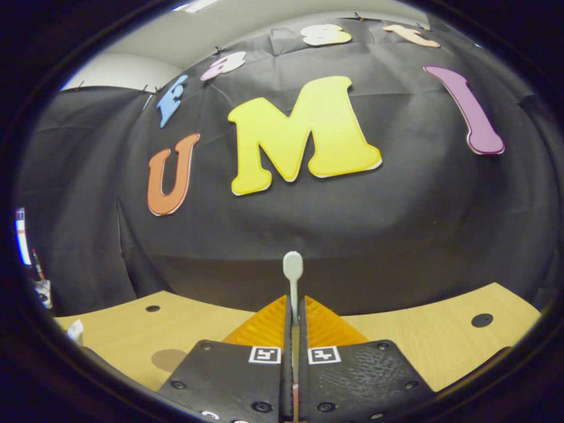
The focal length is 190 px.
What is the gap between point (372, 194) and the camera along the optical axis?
0.323 meters

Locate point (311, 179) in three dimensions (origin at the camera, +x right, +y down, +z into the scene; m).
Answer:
(0.061, -0.075, 0.380)

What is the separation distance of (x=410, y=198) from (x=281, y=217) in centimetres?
26.6

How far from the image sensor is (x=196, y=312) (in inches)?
17.18

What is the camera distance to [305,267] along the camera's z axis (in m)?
0.369

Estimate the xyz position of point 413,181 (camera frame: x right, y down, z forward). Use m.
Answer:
(0.245, -0.067, 0.285)

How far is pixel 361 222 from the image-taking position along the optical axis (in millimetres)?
328

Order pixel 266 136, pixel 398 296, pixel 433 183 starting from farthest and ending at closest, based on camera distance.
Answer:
1. pixel 266 136
2. pixel 398 296
3. pixel 433 183

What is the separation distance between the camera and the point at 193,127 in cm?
56.0

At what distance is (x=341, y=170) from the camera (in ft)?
1.159

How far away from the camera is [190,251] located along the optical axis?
0.499m

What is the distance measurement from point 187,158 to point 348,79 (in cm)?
55.3

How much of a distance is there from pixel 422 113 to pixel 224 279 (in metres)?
0.667

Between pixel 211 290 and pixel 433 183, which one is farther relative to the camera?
pixel 211 290

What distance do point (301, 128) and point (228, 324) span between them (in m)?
0.558

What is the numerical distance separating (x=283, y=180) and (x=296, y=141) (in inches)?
4.15

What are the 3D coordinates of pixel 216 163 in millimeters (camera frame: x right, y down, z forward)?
(-187, -154, 496)

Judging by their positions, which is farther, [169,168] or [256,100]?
[169,168]

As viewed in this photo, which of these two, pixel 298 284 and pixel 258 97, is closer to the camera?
pixel 298 284

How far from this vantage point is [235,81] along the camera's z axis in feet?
1.636

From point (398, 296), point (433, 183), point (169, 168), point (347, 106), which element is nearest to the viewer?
point (433, 183)

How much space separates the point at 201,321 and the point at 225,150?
0.532 metres

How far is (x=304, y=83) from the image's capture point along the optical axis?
39.4 centimetres
